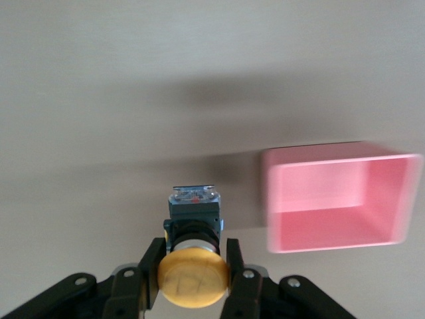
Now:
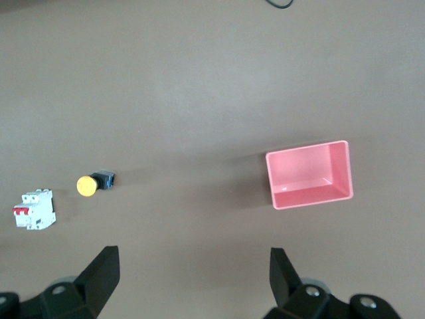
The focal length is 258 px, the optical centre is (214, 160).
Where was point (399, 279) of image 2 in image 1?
out of view
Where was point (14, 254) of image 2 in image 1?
out of view
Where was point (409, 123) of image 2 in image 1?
out of view
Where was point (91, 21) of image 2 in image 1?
out of view
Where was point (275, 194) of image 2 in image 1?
[275, 215]
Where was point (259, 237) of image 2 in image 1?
hidden
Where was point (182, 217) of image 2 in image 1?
[125, 239]
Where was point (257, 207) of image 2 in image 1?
[245, 231]
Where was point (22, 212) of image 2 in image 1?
out of view
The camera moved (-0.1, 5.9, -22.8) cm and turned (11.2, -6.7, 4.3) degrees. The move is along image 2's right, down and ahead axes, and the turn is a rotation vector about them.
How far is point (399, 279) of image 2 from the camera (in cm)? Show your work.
In image 1: out of view, so can't triangulate
Estimated depth ≈ 55.8 cm
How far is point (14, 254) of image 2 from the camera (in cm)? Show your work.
In image 1: out of view, so can't triangulate
Estimated depth ≈ 61.1 cm
